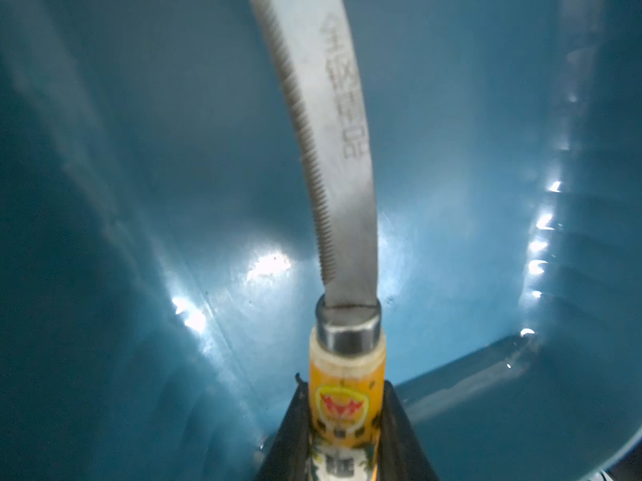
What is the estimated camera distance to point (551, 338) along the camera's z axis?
0.558 ft

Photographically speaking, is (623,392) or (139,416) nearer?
(139,416)

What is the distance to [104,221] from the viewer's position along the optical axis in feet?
0.351

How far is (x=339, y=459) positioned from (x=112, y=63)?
0.133 m

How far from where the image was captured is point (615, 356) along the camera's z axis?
13.4 cm

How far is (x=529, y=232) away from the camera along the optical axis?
15.1cm

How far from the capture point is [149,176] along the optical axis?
107mm

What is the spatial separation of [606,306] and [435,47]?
0.516 ft

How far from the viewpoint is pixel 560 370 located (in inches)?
6.50

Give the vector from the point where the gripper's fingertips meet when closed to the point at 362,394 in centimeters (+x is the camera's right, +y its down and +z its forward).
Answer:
(0.2, -1.5, -2.8)

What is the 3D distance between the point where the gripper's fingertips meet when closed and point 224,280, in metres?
0.070

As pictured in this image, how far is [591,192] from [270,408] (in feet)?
0.690

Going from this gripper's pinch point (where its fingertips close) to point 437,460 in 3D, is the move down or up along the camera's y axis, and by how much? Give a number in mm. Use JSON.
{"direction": "down", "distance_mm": 82}

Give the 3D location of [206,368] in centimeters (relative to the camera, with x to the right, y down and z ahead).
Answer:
(-5.7, 6.0, 14.2)

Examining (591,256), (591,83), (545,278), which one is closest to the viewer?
(591,83)

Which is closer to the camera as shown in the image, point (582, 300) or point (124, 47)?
point (124, 47)

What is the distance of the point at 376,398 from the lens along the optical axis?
0.229ft

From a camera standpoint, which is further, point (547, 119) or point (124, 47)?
point (547, 119)

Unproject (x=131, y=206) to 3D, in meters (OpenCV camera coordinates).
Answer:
(-0.071, -0.012, 0.109)

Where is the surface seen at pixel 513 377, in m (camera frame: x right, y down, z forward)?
(0.141, 0.094, 0.185)

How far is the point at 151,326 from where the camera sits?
0.120m

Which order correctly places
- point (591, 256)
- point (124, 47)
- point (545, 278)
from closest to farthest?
point (124, 47) → point (591, 256) → point (545, 278)

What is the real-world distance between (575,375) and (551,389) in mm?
19

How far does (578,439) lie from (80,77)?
0.937ft

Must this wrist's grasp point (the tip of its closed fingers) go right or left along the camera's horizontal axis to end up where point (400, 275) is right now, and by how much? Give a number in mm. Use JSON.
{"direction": "right", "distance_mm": 36}

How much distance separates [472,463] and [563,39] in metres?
0.224

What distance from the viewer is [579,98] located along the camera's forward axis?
119mm
